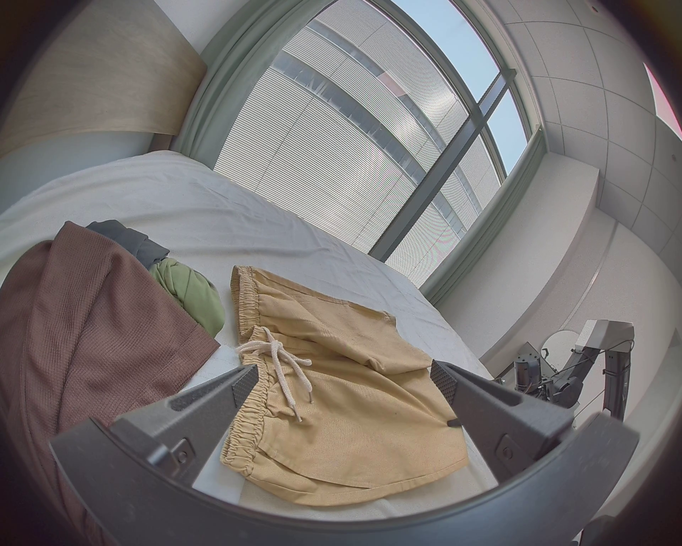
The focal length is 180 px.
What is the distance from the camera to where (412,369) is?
366 millimetres

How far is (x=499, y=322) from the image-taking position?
1448mm

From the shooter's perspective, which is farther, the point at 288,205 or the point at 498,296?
the point at 498,296

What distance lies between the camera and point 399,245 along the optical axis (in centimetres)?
153.2

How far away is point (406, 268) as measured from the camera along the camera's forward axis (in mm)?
1714

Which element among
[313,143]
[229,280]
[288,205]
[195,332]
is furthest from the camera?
[288,205]

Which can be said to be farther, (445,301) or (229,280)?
(445,301)

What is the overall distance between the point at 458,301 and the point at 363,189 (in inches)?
63.39

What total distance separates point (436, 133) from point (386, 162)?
0.567 metres

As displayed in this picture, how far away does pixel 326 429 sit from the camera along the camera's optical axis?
193mm

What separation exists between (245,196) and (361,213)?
2.833 ft

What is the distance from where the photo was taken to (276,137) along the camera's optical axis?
0.888 metres

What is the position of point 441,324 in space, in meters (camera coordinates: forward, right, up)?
(1.040, 0.628, -0.317)

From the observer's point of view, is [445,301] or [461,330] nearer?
[461,330]

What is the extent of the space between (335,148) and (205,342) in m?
1.242

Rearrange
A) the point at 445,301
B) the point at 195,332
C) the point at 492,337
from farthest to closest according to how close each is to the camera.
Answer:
1. the point at 445,301
2. the point at 492,337
3. the point at 195,332

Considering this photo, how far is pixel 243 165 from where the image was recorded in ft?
2.972

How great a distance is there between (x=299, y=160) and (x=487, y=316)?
7.138 feet

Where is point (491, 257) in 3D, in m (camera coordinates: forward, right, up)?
(1.723, 1.708, 0.184)

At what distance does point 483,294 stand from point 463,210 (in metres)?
0.915

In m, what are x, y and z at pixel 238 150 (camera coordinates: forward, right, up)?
(0.849, -0.586, 0.700)

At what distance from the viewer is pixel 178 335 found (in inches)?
5.64

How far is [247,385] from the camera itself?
0.253 ft
